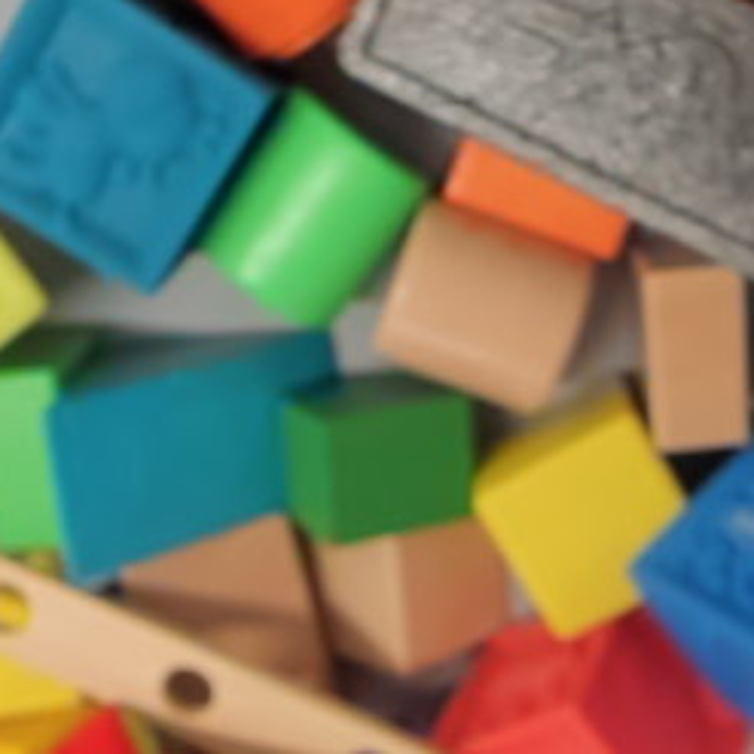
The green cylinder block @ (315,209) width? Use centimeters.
Roughly 3.8 cm.
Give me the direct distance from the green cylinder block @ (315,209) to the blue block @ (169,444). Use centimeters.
Around 7.0 cm.
